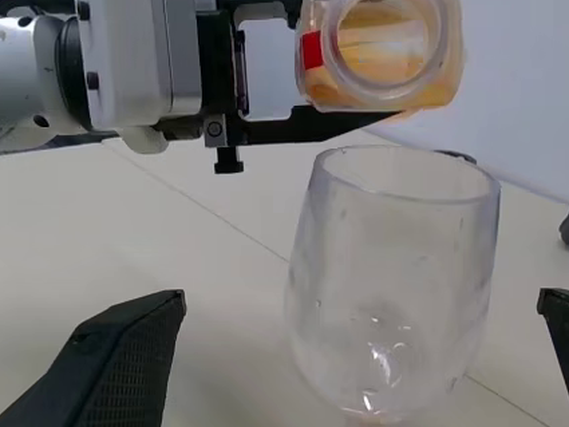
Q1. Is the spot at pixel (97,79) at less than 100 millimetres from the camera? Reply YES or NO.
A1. NO

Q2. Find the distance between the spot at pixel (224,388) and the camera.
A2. Roughly 308 millimetres

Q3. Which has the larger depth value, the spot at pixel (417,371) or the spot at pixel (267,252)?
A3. The spot at pixel (267,252)

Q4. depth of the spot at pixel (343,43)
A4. Roughly 168 millimetres

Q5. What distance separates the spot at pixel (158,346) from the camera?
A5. Roughly 87 millimetres

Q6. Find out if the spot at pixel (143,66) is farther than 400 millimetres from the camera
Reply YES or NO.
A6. NO

